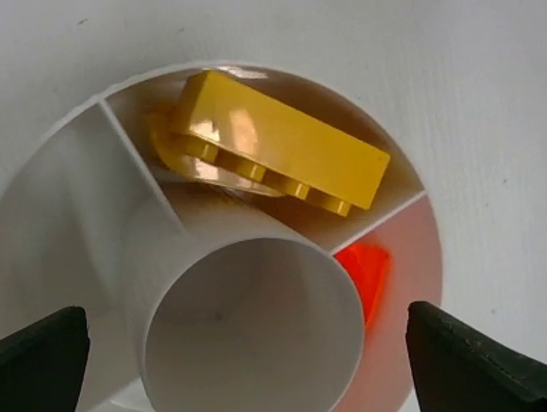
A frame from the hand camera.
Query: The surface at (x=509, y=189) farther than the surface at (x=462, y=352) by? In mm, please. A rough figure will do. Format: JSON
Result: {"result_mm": 202}
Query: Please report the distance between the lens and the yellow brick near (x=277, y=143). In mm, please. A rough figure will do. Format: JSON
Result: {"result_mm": 163}
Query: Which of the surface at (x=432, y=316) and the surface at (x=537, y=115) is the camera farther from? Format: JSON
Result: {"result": "surface at (x=537, y=115)"}
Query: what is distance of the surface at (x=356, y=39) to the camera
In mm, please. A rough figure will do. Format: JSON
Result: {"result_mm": 263}
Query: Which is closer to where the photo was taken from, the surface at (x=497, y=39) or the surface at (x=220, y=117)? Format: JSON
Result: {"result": "surface at (x=220, y=117)"}
